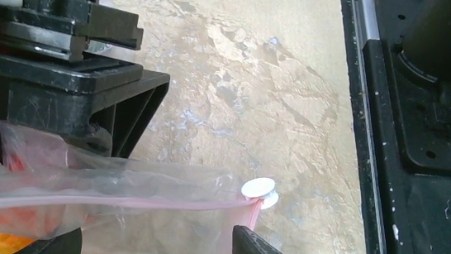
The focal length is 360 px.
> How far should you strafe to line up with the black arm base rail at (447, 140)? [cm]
right 19.5 cm
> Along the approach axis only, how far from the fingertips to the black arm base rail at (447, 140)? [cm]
9.8 cm
